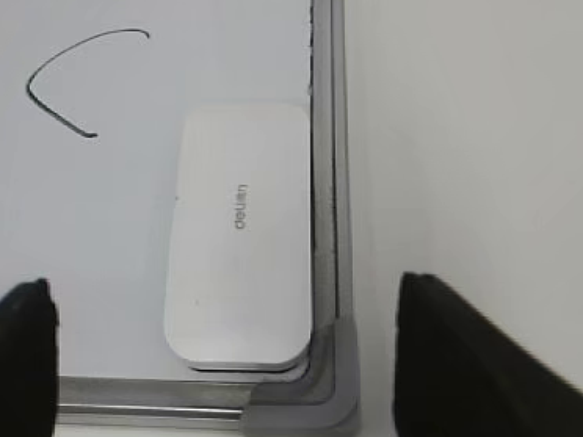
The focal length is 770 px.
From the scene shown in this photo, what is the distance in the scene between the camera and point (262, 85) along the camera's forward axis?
407 mm

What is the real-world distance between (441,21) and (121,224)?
0.218m

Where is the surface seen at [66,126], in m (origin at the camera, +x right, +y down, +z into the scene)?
(-0.120, -0.049, 0.400)

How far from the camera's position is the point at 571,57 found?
428mm

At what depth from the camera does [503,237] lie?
1.217 feet

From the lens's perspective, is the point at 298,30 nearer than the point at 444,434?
No

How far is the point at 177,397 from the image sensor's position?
1.074ft

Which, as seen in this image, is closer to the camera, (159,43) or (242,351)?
(242,351)

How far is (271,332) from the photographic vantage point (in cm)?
33.1

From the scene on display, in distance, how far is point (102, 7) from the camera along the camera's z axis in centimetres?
44.4

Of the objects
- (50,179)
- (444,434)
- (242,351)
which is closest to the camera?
(444,434)

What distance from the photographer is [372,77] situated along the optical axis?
423mm

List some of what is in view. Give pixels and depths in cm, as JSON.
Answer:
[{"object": "eraser", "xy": [240, 234], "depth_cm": 35.9}]

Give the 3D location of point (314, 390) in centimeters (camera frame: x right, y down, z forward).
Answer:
(0.9, 7.1, 32.7)

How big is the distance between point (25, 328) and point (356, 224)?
0.928 ft

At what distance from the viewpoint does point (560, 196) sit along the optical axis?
0.382 meters

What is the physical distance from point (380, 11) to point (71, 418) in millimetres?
280

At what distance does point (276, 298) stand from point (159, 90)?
5.58 inches
